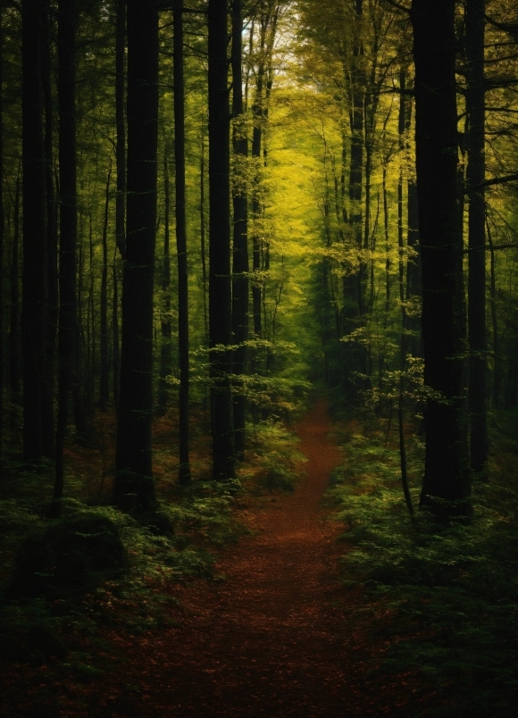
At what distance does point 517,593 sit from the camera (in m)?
6.24

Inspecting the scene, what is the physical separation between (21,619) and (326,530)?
722 centimetres

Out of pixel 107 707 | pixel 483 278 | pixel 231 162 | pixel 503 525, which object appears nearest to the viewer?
pixel 107 707

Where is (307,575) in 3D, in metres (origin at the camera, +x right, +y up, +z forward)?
(0.75, -3.34, 8.97)

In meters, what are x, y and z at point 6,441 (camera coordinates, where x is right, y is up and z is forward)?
(-6.62, -2.17, 15.21)

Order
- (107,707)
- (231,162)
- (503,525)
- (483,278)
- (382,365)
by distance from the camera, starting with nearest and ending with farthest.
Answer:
(107,707)
(503,525)
(483,278)
(231,162)
(382,365)

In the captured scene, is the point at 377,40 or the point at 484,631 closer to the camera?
the point at 484,631

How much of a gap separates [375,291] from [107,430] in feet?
53.3

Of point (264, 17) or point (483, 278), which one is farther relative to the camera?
point (264, 17)

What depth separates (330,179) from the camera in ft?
91.2

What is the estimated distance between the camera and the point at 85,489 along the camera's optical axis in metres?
12.0

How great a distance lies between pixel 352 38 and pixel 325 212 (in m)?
9.25

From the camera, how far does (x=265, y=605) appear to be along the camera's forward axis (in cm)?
775

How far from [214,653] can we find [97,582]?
172 cm

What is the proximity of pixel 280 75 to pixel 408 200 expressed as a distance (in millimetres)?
6133

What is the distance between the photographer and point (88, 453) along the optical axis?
55.0 ft

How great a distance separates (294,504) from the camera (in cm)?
1459

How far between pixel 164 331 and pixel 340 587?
16895 mm

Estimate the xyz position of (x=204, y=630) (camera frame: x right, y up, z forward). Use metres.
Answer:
(-0.64, -3.15, 6.73)

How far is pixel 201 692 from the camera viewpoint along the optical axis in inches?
206

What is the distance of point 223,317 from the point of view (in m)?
13.6

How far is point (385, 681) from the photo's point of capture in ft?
16.8
